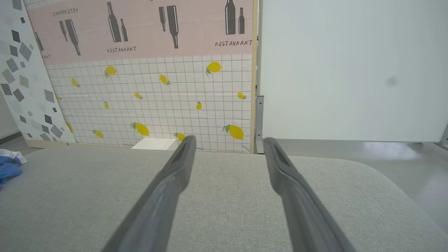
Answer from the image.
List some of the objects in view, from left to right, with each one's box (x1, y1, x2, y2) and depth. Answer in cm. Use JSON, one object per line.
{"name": "white board", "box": [131, 138, 177, 150], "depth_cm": 102.7}
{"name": "white board", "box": [260, 0, 448, 142], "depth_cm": 91.3}

